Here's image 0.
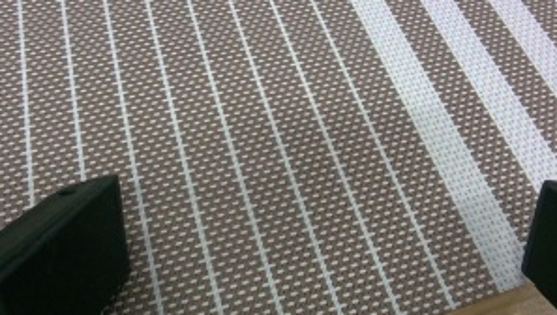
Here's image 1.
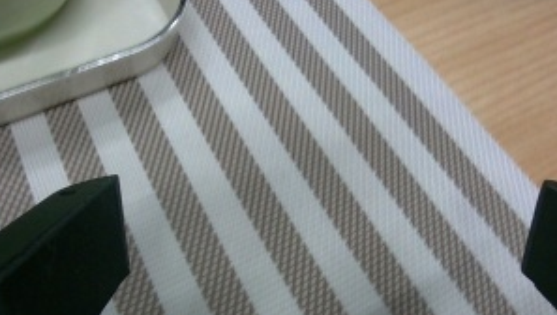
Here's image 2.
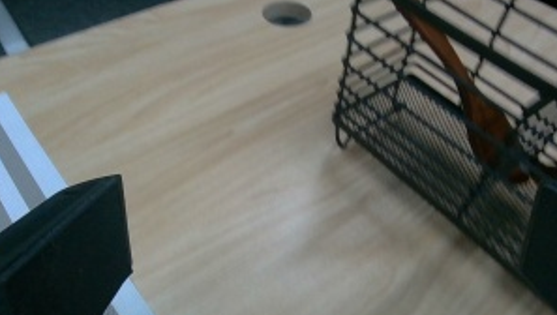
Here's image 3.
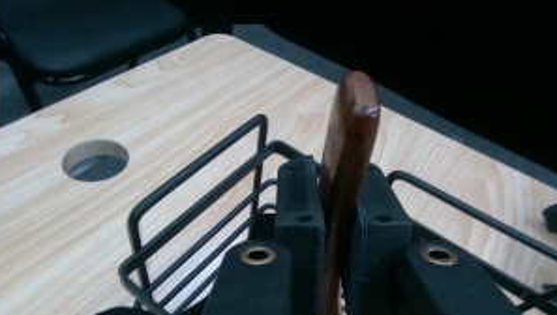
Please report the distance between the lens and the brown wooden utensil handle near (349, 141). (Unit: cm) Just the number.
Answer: 7.6
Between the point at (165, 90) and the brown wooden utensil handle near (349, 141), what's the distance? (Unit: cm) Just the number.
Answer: 36.1
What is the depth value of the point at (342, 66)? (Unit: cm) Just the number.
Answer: 146.7
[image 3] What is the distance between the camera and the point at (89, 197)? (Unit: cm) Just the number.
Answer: 29.8
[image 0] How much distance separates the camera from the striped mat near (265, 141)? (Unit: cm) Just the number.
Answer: 11.0
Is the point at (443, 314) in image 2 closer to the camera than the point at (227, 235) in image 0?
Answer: no
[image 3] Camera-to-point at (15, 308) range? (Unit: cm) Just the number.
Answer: 23.2
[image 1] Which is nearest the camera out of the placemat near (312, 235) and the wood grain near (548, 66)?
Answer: placemat
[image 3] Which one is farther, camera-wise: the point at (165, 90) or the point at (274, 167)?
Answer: point at (165, 90)
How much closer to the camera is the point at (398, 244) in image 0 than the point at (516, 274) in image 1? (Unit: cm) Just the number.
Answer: 2.7
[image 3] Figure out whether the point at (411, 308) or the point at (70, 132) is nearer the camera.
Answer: point at (411, 308)
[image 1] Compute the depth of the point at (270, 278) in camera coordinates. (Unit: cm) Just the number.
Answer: 12.0
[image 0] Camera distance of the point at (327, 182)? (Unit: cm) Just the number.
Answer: 10.5
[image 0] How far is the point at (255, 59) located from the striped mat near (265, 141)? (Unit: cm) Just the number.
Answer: 2.8
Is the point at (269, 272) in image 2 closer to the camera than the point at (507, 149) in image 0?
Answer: no
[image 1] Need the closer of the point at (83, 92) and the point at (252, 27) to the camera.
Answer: point at (83, 92)
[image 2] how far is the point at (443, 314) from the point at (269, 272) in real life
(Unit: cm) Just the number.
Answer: 9.9
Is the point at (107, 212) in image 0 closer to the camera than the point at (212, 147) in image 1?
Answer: yes
